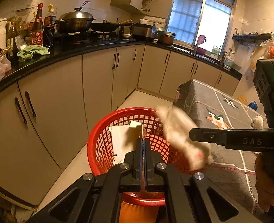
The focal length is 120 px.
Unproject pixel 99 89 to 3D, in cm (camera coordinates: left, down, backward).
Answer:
(29.2, -16.9, -87.8)

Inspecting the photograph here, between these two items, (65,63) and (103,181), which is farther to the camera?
(65,63)

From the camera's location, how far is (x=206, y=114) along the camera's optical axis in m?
0.312

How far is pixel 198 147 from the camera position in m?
0.151

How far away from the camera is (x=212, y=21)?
132.7cm

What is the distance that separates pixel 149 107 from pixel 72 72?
3.790ft

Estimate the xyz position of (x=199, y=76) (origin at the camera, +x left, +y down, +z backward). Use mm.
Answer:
(-840, -470, -1386)

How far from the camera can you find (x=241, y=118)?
356mm

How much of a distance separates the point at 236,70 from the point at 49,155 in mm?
2334

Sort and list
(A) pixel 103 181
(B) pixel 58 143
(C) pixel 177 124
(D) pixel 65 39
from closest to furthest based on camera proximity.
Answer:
(A) pixel 103 181 → (C) pixel 177 124 → (B) pixel 58 143 → (D) pixel 65 39

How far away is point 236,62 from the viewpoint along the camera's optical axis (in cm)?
124.1

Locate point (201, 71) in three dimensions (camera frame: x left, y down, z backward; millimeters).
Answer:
(-846, -525, -1351)

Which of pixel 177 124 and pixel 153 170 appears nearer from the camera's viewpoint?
pixel 153 170

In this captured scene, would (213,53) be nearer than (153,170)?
No

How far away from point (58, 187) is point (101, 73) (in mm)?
912

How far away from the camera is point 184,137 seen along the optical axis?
16.7 centimetres

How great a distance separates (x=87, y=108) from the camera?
0.810 meters

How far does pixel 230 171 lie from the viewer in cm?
16.1

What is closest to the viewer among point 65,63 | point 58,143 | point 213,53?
point 65,63

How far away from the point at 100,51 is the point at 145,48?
0.964m

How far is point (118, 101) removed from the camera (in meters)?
1.364

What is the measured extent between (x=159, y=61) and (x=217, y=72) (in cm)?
81.6

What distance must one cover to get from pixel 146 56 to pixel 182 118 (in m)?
1.550
